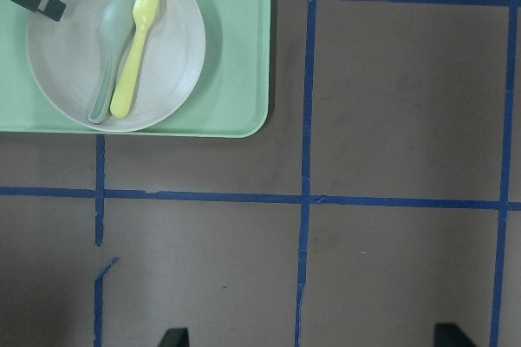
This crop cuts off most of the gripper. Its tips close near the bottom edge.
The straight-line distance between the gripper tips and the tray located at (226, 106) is 358 millimeters.
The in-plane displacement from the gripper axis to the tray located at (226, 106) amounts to 77 millimeters to the left and 123 millimeters up.
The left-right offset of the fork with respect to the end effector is 165 millimeters to the left.
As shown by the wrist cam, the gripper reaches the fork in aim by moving up.
